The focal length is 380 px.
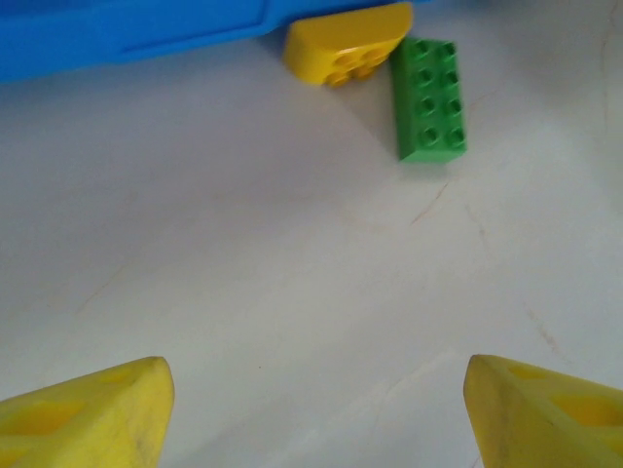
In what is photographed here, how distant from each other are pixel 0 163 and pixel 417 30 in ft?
0.751

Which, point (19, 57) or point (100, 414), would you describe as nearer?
point (100, 414)

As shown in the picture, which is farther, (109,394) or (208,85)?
(208,85)

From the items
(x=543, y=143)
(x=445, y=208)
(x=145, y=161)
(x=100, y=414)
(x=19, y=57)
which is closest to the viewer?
(x=100, y=414)

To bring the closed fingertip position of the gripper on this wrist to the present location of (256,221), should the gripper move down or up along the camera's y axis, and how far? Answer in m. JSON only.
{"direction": "up", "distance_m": 0.041}

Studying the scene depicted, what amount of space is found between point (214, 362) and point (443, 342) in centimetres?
12.2

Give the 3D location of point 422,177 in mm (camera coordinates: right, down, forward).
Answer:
(63, -32, 218)

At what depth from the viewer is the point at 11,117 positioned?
171 mm

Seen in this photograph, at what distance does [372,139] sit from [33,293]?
0.180 meters

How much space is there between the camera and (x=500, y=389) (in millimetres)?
77

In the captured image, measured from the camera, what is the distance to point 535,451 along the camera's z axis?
0.065 meters

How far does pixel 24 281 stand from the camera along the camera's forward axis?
0.543 feet

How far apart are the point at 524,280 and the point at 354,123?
0.137 meters

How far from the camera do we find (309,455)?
0.610ft

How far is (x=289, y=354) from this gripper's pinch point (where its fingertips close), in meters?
0.100

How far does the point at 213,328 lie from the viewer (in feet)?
0.597

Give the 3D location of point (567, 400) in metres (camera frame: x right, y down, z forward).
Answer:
(0.047, 0.031, 0.070)

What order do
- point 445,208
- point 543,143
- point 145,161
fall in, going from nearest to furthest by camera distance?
point 145,161, point 445,208, point 543,143

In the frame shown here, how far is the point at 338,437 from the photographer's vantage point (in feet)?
0.625

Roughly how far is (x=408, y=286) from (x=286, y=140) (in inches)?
4.00

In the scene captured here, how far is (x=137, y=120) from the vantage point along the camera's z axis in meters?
0.184

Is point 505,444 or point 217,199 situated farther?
point 217,199

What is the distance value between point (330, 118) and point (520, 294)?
151 mm

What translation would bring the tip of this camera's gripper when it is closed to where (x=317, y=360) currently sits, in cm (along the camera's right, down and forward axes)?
(0.1, 2.9, 9.9)

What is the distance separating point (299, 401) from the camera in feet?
0.616

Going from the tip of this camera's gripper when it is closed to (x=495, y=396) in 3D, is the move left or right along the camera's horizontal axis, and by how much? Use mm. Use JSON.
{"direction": "right", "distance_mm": 37}

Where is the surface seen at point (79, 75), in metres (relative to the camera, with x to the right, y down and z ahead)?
(-0.111, -0.075, 0.180)
